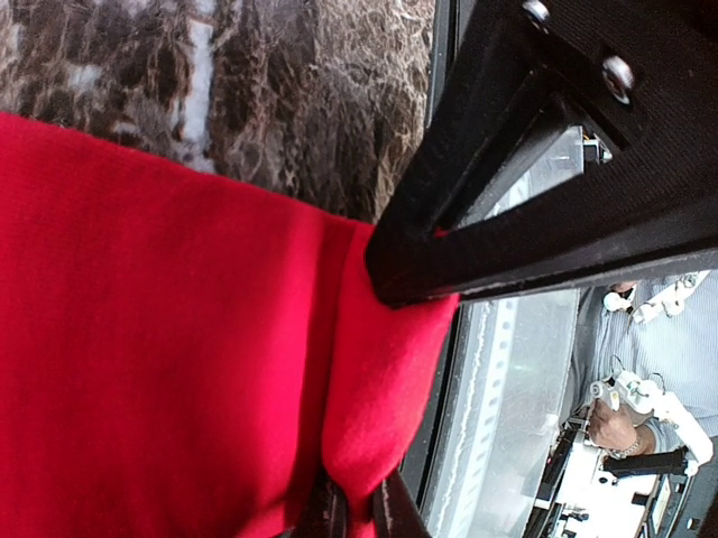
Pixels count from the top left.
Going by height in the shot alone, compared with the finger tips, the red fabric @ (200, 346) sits higher.
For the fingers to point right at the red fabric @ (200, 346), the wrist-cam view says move up.
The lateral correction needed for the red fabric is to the left.
